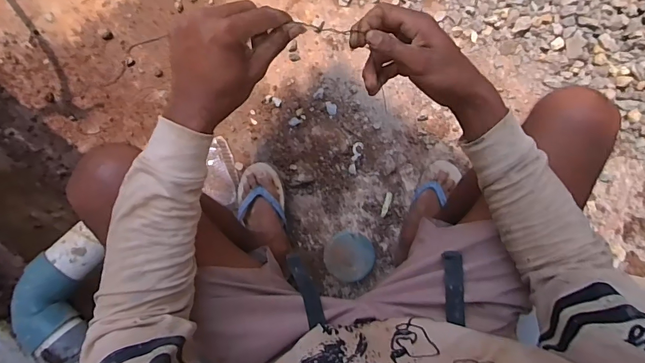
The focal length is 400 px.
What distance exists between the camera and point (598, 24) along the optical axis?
2.986 ft

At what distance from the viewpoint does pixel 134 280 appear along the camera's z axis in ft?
1.283

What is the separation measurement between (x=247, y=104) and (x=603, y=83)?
0.831 meters

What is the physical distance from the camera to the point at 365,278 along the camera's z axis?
3.011 ft

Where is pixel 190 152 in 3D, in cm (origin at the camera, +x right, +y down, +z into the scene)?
(-12.1, -2.7, 36.6)

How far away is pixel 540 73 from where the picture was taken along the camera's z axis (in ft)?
3.098

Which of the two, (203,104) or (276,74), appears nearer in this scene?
(203,104)

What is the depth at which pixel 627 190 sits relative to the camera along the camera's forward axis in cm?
95.0

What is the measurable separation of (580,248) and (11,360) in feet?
2.672

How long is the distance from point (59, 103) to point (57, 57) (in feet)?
0.377

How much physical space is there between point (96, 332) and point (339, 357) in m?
0.242

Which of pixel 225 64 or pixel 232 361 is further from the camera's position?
pixel 232 361

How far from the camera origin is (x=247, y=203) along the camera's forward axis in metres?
0.874

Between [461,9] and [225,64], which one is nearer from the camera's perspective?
[225,64]

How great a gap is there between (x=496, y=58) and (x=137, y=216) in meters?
0.876

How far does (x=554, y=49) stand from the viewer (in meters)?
0.934

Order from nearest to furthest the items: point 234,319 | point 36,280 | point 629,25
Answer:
point 234,319 → point 36,280 → point 629,25

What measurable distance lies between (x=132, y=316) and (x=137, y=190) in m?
0.122

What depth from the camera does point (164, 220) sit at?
388 millimetres

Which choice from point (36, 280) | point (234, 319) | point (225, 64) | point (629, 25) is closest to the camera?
point (225, 64)

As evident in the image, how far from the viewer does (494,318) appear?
535 millimetres

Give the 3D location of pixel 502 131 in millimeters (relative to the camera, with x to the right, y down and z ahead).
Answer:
(190, -53, 423)

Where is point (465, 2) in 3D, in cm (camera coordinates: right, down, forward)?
(34.0, -42.5, 94.8)
